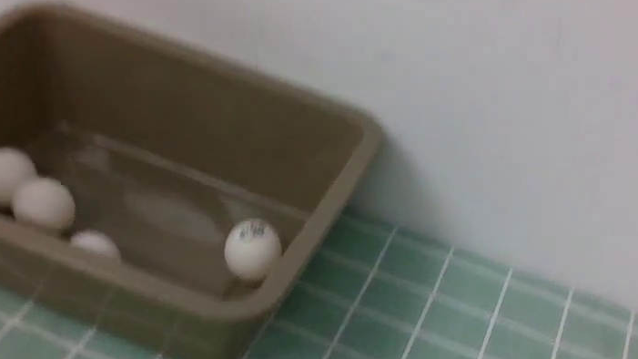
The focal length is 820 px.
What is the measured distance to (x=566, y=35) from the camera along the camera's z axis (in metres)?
0.531

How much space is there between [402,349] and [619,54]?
0.822 ft

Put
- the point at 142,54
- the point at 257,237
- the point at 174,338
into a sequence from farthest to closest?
the point at 142,54
the point at 257,237
the point at 174,338

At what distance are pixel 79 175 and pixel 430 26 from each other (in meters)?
0.301

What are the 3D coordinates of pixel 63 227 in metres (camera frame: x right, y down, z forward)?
(-0.184, 0.035, 0.609)

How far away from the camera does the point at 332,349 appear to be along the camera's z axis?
1.912ft

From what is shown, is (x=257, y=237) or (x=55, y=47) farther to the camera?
(x=55, y=47)

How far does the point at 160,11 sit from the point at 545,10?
0.289 m

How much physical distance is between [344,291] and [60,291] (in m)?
0.204

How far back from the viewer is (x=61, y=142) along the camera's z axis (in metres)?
0.695

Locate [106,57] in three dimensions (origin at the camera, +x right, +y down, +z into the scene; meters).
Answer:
(-0.164, -0.093, 0.657)

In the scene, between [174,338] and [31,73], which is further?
[31,73]

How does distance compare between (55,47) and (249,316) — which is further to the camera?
(55,47)

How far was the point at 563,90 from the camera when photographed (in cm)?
55.1

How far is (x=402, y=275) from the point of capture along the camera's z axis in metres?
0.647

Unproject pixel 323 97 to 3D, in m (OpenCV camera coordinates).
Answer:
(0.004, -0.060, 0.613)

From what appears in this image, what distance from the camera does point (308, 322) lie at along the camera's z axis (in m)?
0.602

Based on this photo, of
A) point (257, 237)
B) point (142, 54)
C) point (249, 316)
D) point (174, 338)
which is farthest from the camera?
point (142, 54)

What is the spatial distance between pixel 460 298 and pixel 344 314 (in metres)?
0.095

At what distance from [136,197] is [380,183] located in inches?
7.56

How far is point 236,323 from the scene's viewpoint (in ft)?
1.552

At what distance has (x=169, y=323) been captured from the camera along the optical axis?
1.706 ft

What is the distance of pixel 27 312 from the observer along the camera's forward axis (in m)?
0.579
